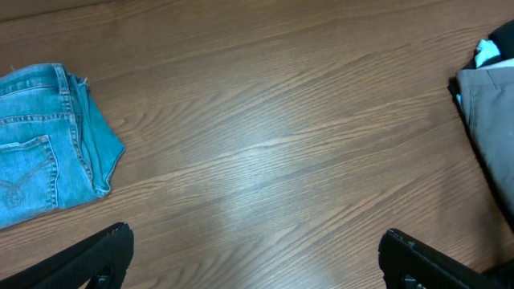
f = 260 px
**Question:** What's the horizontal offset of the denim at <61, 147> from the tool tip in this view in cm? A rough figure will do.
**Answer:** left: 31

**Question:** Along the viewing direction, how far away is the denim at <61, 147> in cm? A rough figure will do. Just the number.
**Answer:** 40

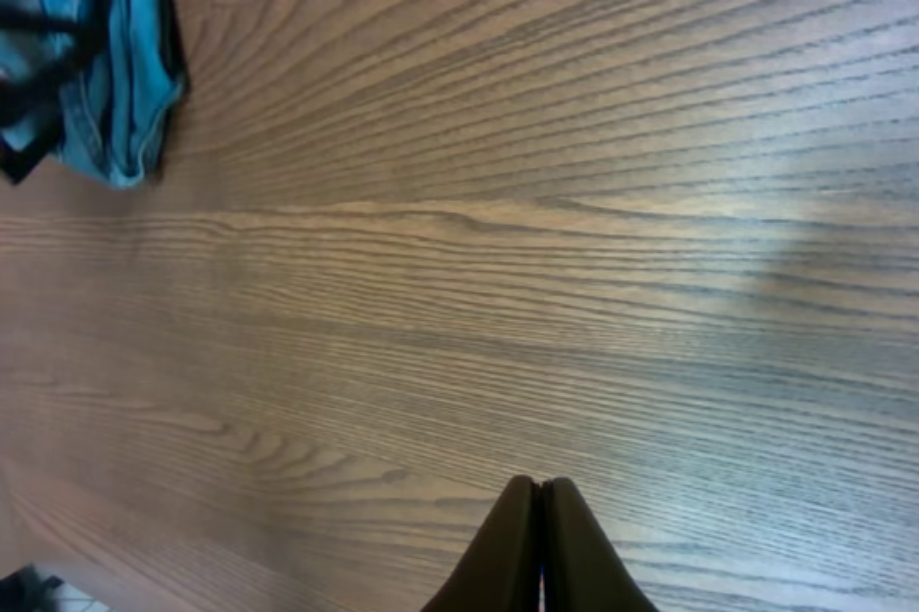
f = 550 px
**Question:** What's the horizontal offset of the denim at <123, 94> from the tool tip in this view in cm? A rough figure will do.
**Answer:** left: 29

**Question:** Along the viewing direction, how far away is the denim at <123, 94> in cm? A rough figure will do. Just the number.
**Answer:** 37

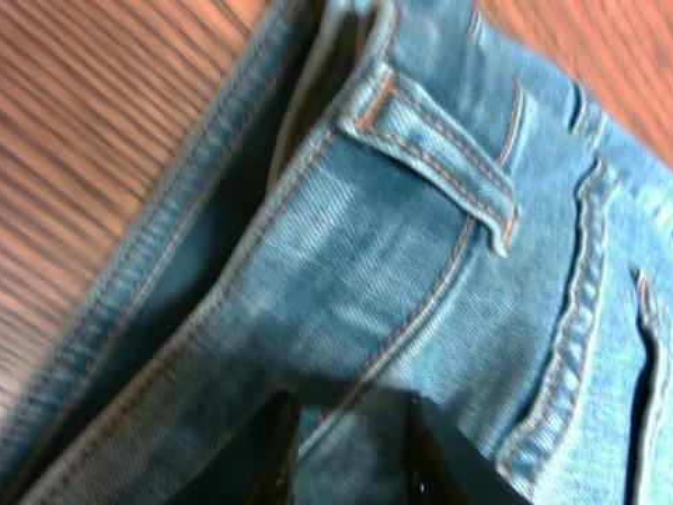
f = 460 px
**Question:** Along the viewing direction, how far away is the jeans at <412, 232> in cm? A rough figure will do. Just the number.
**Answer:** 10

